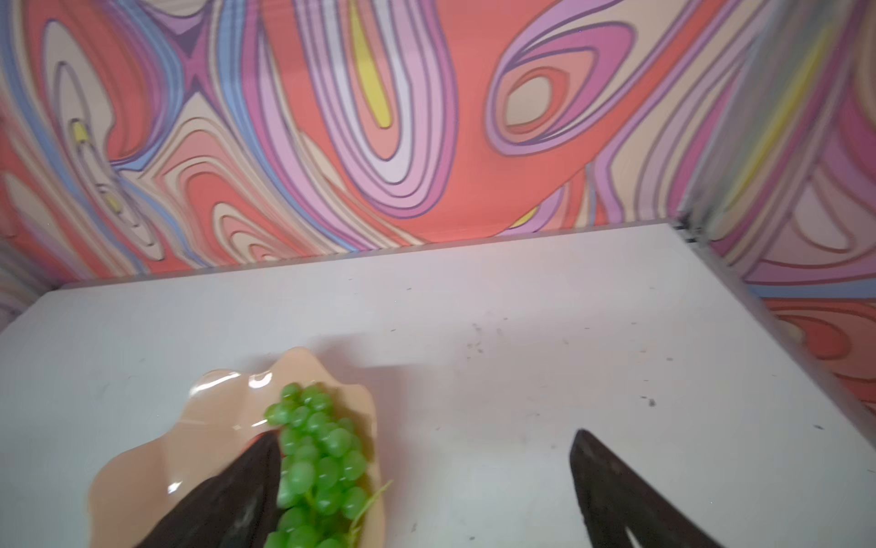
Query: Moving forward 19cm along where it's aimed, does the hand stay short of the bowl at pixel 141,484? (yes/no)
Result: No.
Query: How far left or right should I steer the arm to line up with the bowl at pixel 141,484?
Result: Left by 9.7in.
